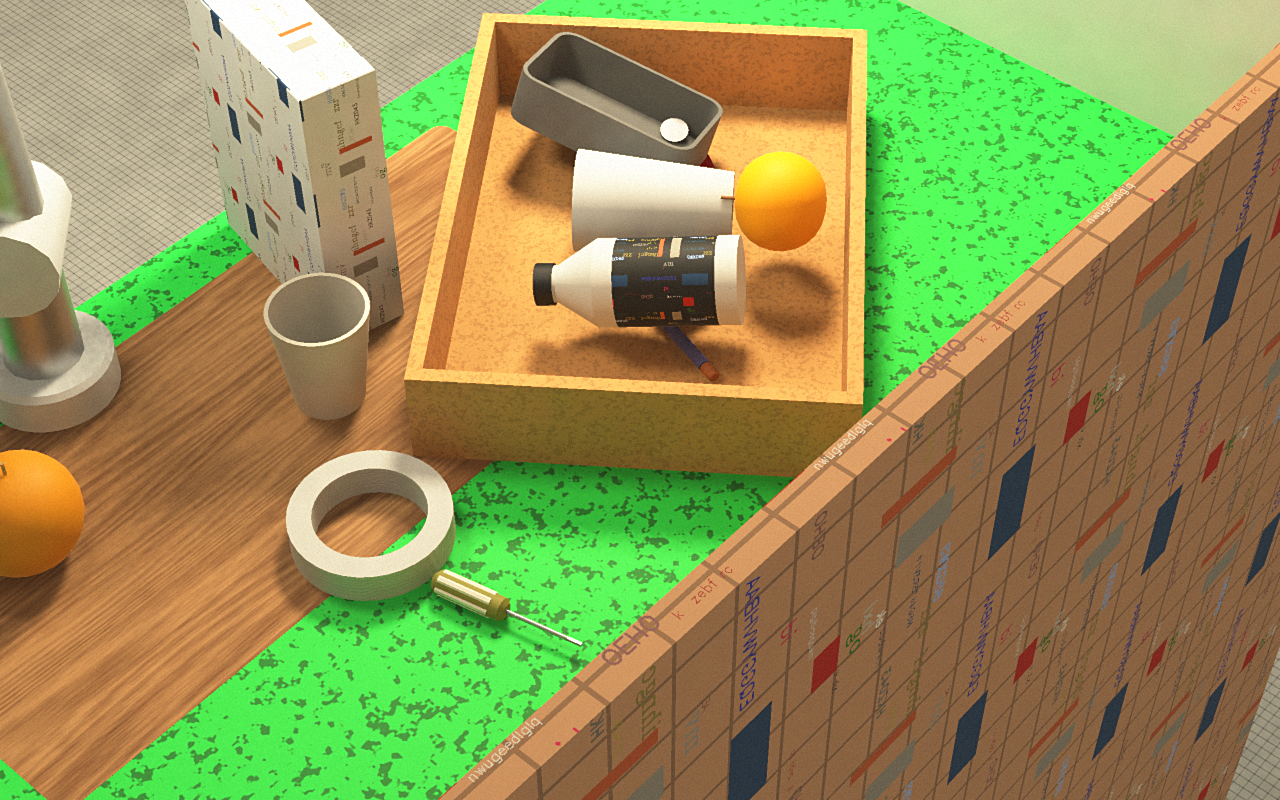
Work out how far the cup at pixel (647,199) is from the camera's viewpoint. [centimeters] Roughly is fine.

153 cm, roughly.

Point (559,64) or point (223,732), farther from camera?

Point (559,64) is deeper.

What's the camera depth reading for point (657,361)? [centimeters] Roughly is fine.

About 151 cm from the camera.

Depth to point (1098,510), please. [centimeters] Roughly is fine.

129 cm from the camera.

Distance of point (589,514) from the lens? [centimeters] Roughly is fine.

Approximately 141 cm.

